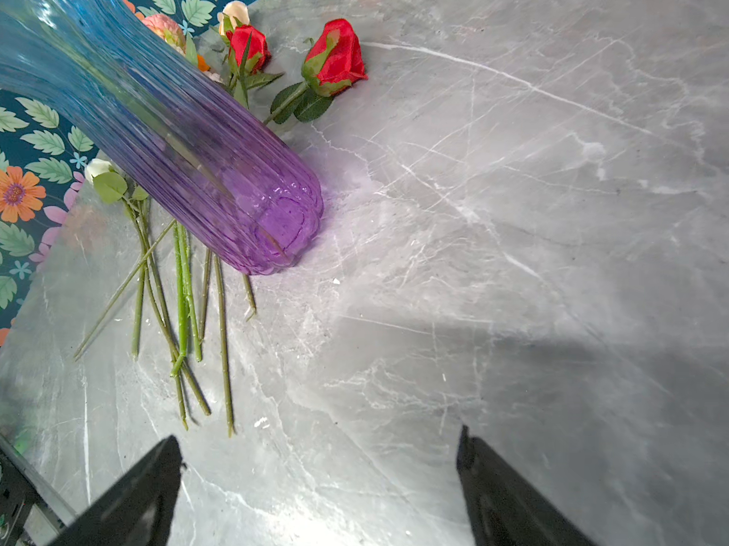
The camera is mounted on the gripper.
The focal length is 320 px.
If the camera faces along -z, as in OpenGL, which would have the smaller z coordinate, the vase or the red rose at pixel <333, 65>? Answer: the red rose
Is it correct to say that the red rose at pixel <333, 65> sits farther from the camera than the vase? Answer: yes
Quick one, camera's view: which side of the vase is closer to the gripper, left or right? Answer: right
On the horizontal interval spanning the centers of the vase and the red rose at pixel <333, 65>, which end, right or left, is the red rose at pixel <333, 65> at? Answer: right
